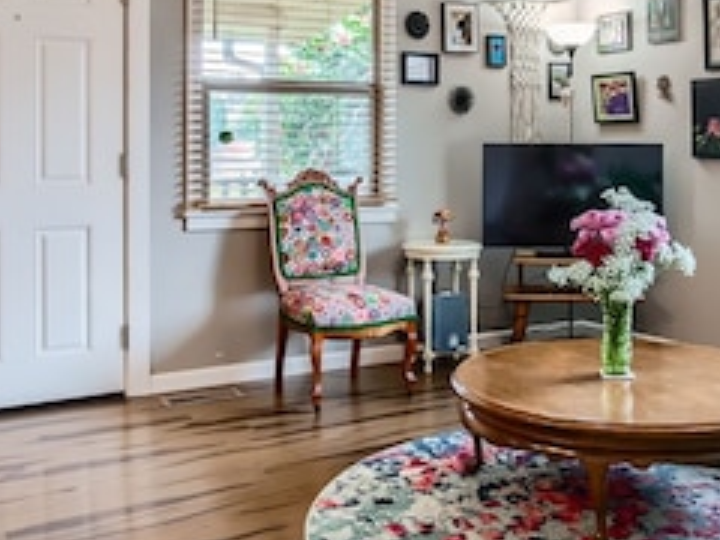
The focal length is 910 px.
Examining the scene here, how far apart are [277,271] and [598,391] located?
2.01 metres

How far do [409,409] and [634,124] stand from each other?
6.96 feet

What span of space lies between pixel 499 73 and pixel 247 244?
178cm

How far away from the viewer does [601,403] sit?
2.70 meters

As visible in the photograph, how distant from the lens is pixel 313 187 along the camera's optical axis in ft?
15.0

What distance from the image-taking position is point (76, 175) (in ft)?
14.0

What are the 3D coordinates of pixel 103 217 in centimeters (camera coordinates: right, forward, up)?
(-116, 432, 26)

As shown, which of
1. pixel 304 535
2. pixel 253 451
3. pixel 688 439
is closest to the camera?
pixel 688 439

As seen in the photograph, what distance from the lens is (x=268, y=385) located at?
15.1 feet

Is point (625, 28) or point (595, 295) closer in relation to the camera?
point (595, 295)

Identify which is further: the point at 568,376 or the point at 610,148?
the point at 610,148

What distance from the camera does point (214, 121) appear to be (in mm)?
4482

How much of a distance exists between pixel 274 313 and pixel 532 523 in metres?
2.10

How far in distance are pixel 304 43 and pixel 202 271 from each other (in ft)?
4.10

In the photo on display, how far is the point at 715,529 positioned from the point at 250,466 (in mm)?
1639

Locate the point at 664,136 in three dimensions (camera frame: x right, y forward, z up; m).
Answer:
(1.67, 4.79, 0.73)

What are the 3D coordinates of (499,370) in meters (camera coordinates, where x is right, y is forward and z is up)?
(0.48, 3.10, -0.33)

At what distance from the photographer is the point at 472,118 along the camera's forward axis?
510 cm

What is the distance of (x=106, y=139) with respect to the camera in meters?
4.28

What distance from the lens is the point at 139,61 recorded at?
14.0 ft

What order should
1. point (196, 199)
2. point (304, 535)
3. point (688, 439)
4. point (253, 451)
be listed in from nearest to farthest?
point (688, 439), point (304, 535), point (253, 451), point (196, 199)

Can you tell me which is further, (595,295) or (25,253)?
(25,253)

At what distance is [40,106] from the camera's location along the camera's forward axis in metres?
4.14
